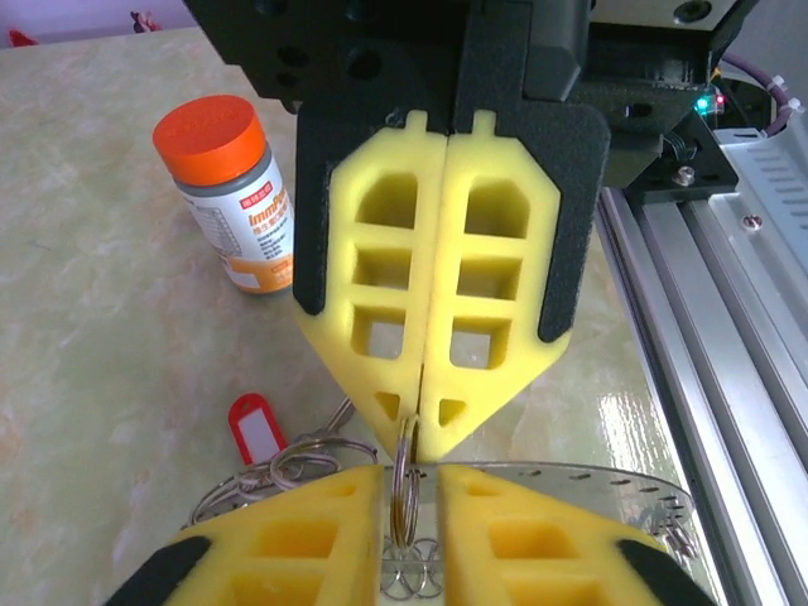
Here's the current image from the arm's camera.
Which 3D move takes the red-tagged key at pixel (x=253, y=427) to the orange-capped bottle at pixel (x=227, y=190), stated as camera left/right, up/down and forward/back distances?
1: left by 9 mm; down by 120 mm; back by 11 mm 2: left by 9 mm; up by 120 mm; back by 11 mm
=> 2
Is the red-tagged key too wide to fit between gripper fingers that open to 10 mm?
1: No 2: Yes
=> 2
